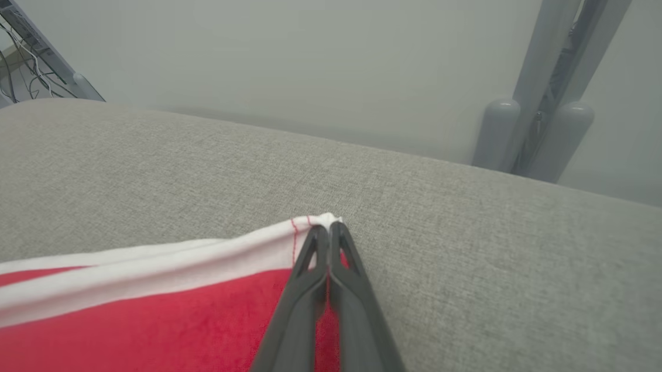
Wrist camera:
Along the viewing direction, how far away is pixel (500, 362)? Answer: Roughly 7.9 centimeters.
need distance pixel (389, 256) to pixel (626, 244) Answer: Roughly 9.3 centimeters.
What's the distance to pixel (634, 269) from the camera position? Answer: Roughly 9.9 centimeters.
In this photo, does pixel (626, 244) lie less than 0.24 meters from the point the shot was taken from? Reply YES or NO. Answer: YES.
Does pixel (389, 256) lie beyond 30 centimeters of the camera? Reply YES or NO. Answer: NO.
